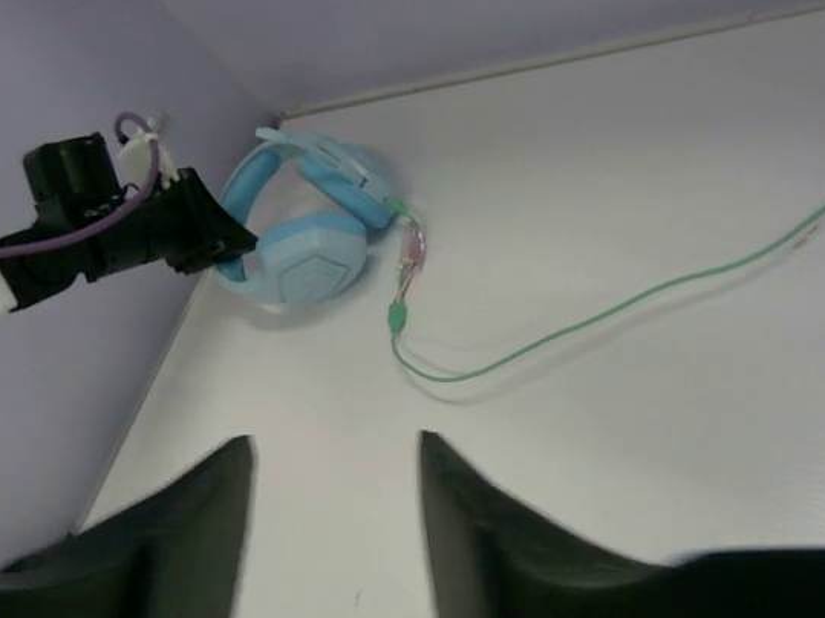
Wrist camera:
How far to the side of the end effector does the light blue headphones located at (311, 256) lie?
Left 1.3 inches.
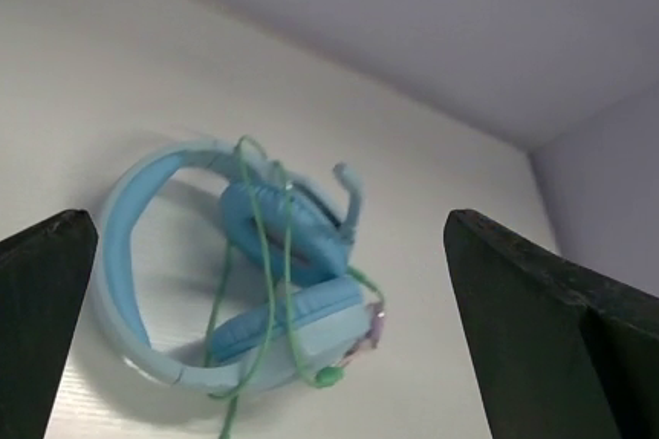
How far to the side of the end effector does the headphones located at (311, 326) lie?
Right 0.8 inches.
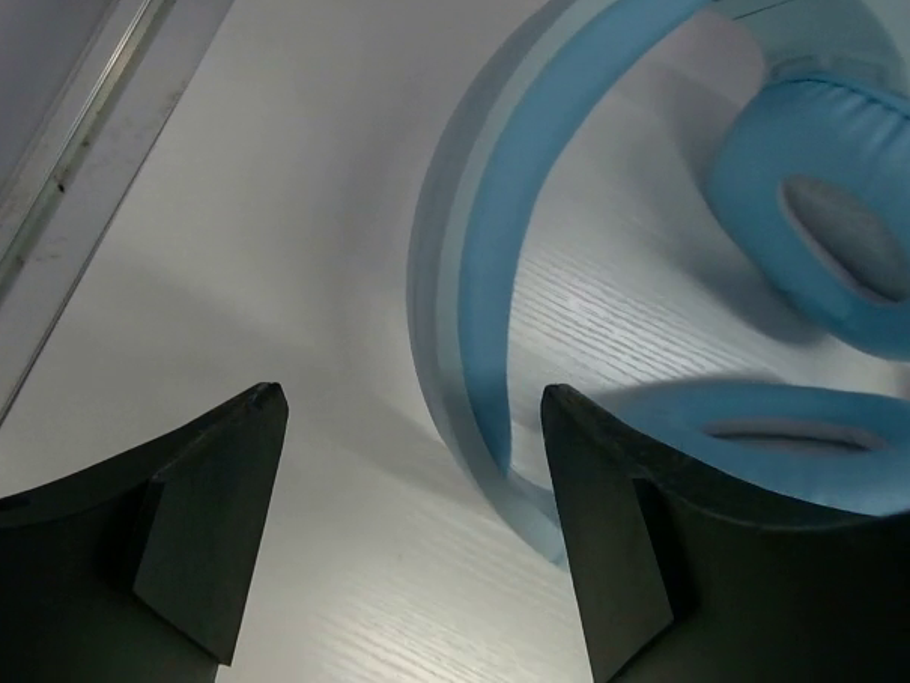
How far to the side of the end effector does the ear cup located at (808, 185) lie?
Right 5.1 inches.
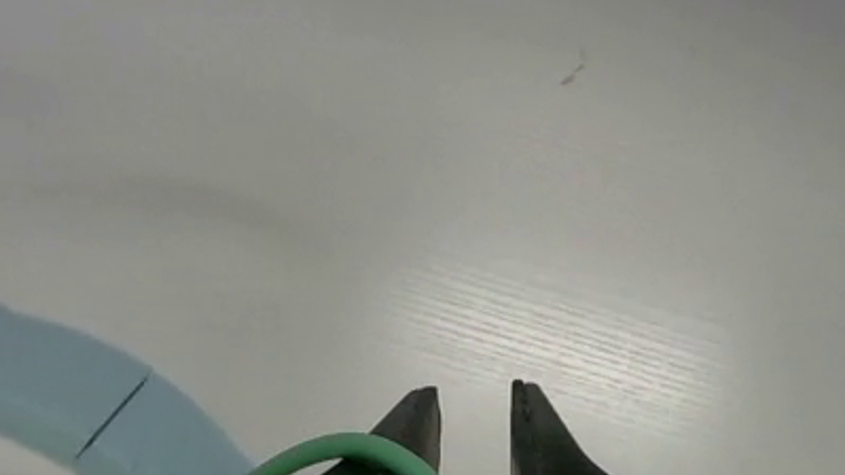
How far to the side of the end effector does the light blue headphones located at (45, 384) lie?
Left 3.9 inches.
